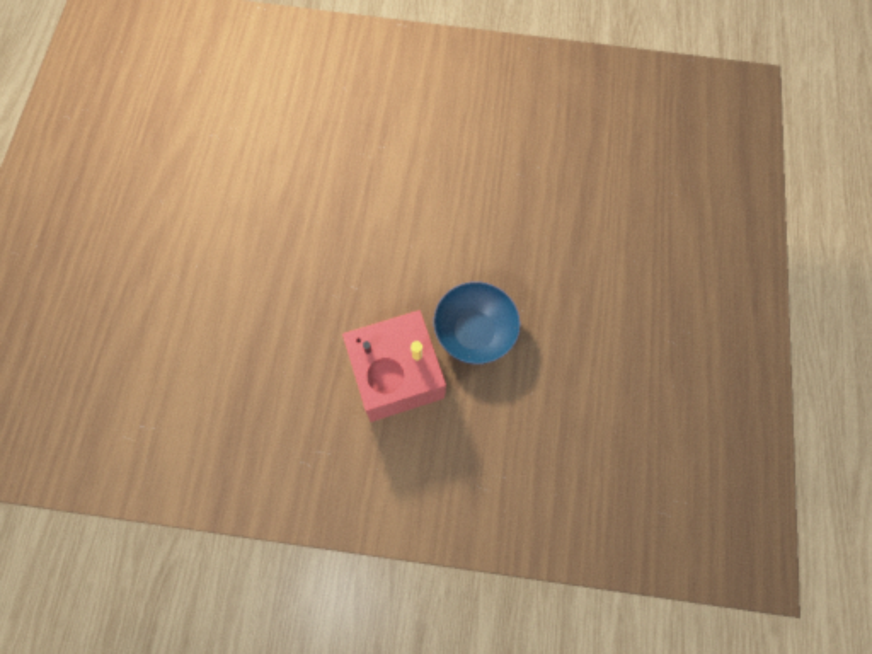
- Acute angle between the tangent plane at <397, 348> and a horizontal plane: 1 deg
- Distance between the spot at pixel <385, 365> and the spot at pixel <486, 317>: 15.4 centimeters
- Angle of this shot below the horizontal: 71 deg
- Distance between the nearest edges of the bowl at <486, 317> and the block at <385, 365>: 1.2 centimeters
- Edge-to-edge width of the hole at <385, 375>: 4.3 centimeters
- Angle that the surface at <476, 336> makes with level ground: 0 deg
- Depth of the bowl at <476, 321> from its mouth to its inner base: 3.2 centimeters
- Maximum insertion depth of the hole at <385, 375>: 1.3 centimeters
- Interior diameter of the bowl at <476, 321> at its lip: 10.3 centimeters
